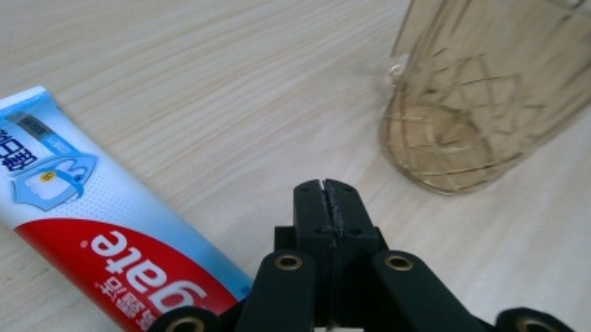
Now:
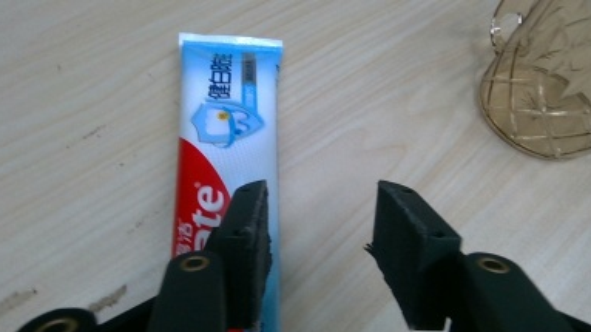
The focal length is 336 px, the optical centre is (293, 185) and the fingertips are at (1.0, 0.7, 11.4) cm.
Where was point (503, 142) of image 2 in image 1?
[406, 179]
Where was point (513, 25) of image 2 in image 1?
[405, 64]
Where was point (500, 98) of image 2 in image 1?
[398, 135]
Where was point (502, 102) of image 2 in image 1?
[399, 140]
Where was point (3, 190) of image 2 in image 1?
out of view
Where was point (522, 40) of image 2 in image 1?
[408, 80]
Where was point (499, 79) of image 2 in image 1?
[396, 117]
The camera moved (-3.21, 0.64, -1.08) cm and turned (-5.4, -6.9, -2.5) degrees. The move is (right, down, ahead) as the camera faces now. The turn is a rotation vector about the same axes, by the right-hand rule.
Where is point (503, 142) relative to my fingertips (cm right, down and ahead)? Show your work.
Match in image 1: (406, 179)
Lens distortion: small
With the camera's turn undone = (406, 179) rotated by (5.4, 6.9, 2.5) degrees = (455, 152)
Parallax in x = 455 - 503 = -48 px
Pixels from centre = 455 - 293 = 162 px
Depth = (focal length * move right - pixels from centre * move ahead) / parallax = (336 * (-3.21) - 162 * (-1.08)) / (-48) = (-1078.56 - (-174.96)) / (-48) = -903.6 / (-48) = 18.8 cm
Right of the camera = (x - centre x) * depth / focal length = (503 - 293) * 18.8 / 336 = 11.8 cm
Down from the camera = (y - centre y) * depth / focal length = (142 - 185) * 18.8 / 336 = -2.4 cm
Offset = (right, down, depth) - fingertips = (11.8, -2.4, 18.8) - (1.0, 0.7, 11.4) = (10.8, -3.1, 7.4) cm
Would closing now pinch that exact spot? no
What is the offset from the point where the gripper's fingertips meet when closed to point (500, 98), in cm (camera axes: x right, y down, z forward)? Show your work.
Match in image 1: (398, 135)
Lens distortion: small
With the camera's turn undone = (398, 135) rotated by (5.4, 6.9, 2.5) degrees = (450, 105)
Parallax in x = 450 - 500 = -50 px
Pixels from centre = 450 - 293 = 157 px
Depth = (focal length * move right - pixels from centre * move ahead) / parallax = (336 * (-3.21) - 157 * (-1.08)) / (-50) = (-1078.56 - (-169.56)) / (-50) = -909 / (-50) = 18.2 cm
Right of the camera = (x - centre x) * depth / focal length = (500 - 293) * 18.2 / 336 = 11.2 cm
Down from the camera = (y - centre y) * depth / focal length = (98 - 185) * 18.2 / 336 = -4.7 cm
Offset = (right, down, depth) - fingertips = (11.2, -4.7, 18.2) - (1.0, 0.7, 11.4) = (10.2, -5.4, 6.8) cm
Would closing now pinch that exact spot? no
